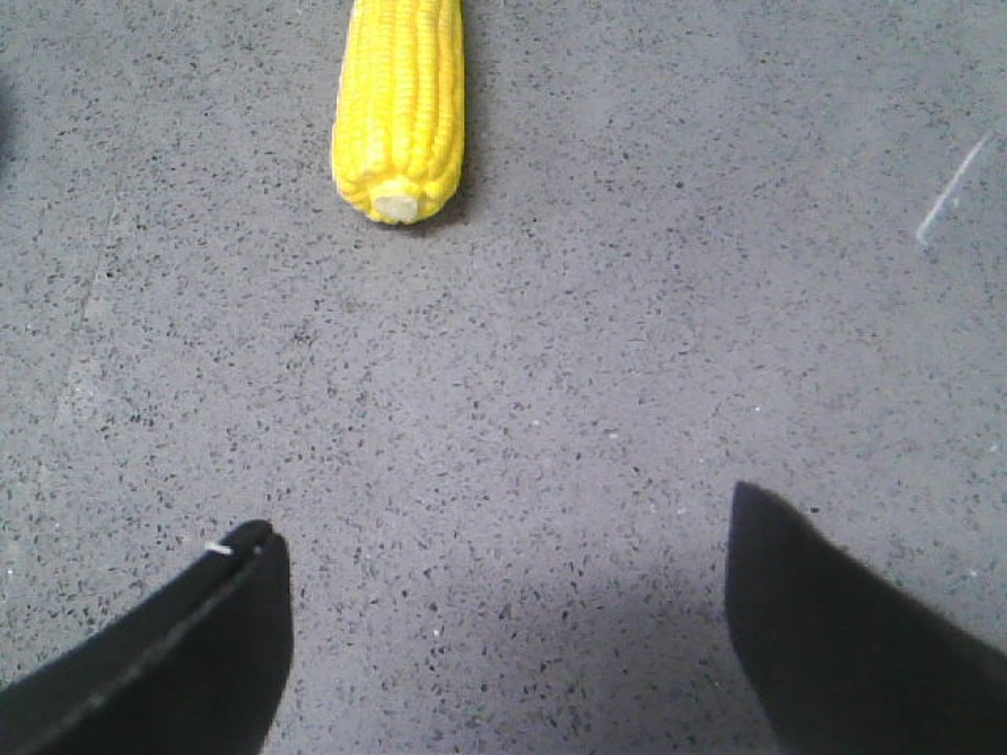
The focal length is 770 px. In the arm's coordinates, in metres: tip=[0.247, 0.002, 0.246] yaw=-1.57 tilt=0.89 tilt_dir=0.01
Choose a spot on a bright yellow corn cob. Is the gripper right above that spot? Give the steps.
Bright yellow corn cob: pixel (400, 110)
Spot straight below the gripper: (526, 699)
Offset right in the picture: about -0.042 m
Offset up in the picture: about 0.199 m
Picture right, in the arm's axes = (cos(yaw), sin(yaw)) = (cos(-1.57), sin(-1.57)) = (0.001, -1.000)
Picture up, in the arm's axes = (-sin(yaw), cos(yaw)) = (1.000, 0.001)
Move = offset right * picture right + offset up * picture up = -0.042 * (0.001, -1.000) + 0.199 * (1.000, 0.001) = (0.199, 0.042) m
Goal = tip + move = (0.247, 0.002) + (0.199, 0.042) = (0.446, 0.044) m
Length of the move = sqrt(0.199^2 + 0.042^2) = 0.203 m
Lined up (within 0.02 m)? 0.203 >= 0.02, so no
